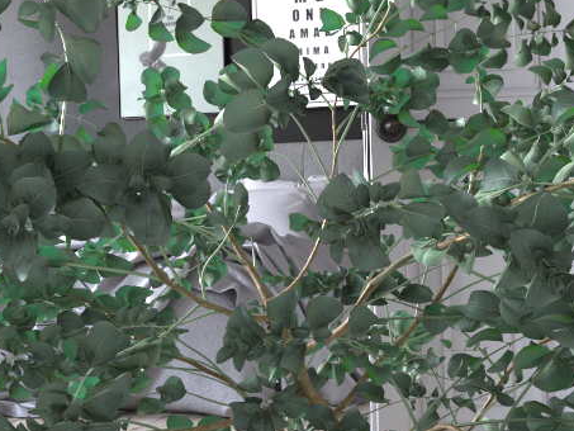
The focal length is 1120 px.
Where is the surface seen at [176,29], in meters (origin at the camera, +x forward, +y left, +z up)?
(1.06, 0.10, 0.17)

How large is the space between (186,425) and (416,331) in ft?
1.07

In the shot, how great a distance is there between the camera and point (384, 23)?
1.10 metres

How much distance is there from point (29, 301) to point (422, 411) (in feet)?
5.60

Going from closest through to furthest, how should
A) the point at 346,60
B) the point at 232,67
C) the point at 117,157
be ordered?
the point at 346,60 → the point at 117,157 → the point at 232,67

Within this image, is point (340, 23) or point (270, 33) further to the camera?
point (340, 23)

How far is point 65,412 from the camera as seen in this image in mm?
756

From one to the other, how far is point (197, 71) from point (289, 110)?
701 cm

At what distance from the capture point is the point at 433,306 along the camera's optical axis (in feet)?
3.60

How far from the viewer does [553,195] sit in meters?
0.72

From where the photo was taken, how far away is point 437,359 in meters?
1.19

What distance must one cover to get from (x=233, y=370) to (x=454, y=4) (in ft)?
11.2

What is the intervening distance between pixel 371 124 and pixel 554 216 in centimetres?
213

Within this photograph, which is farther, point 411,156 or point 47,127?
point 47,127

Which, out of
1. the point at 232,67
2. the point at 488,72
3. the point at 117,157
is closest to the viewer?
the point at 117,157

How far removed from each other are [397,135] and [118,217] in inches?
82.4

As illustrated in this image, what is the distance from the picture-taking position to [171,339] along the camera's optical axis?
4.18 ft

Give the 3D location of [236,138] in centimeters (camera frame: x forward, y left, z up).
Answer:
(75, 3, 5)

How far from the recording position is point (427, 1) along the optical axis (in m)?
1.12

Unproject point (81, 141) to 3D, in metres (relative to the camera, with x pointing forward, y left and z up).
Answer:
(0.82, 0.15, 0.05)

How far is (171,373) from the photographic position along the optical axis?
4542mm

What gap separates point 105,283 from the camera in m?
4.82

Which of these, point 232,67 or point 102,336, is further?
point 232,67
